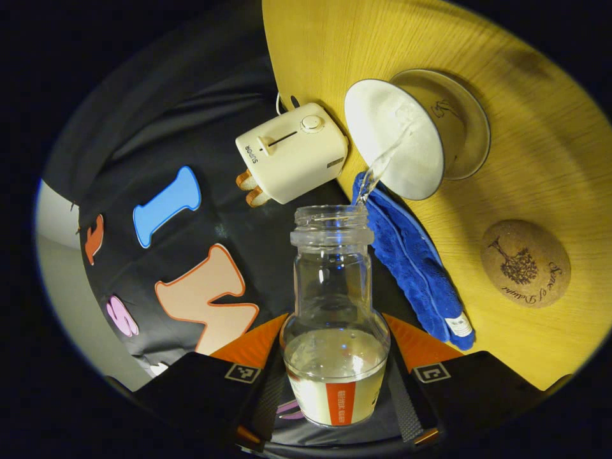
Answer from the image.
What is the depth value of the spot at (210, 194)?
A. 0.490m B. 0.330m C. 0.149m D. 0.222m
A
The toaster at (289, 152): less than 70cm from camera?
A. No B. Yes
B
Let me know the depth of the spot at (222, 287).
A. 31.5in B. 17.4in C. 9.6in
B
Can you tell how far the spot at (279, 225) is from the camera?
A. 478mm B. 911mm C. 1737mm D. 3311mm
A
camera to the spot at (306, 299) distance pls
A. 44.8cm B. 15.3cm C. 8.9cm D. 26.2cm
C
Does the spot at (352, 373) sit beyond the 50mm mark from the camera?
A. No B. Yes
B
